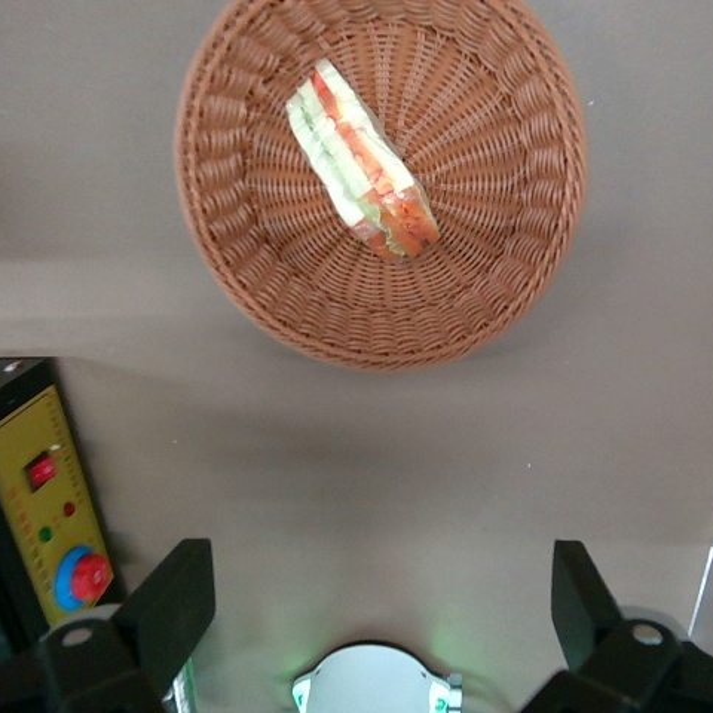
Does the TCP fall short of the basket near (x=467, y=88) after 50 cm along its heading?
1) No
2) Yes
1

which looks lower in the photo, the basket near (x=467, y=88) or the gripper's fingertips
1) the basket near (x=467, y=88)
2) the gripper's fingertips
2

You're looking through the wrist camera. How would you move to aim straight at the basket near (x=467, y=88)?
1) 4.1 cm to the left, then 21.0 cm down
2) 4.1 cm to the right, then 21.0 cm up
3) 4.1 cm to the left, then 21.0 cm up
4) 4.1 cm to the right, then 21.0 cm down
2

